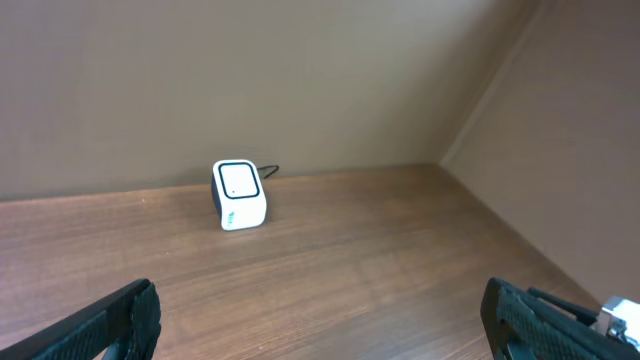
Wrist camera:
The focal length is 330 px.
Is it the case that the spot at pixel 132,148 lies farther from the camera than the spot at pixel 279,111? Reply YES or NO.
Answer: NO.
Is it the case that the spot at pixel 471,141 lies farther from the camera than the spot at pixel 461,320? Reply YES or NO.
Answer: YES.
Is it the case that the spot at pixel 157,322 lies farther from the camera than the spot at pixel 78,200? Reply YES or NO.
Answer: NO.
